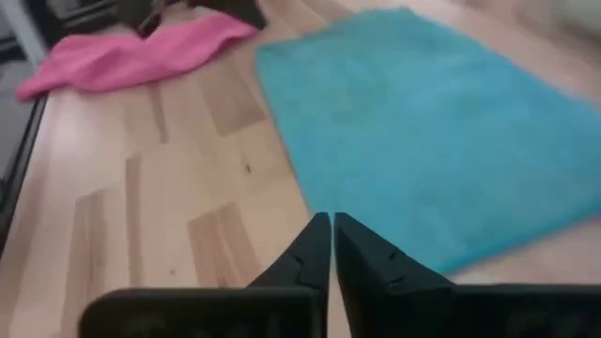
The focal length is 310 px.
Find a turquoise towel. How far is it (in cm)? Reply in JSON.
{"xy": [441, 146], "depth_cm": 22.7}
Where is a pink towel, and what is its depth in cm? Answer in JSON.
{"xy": [103, 62], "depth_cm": 38.0}
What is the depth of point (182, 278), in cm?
19.3
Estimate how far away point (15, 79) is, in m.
0.421
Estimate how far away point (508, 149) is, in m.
0.216
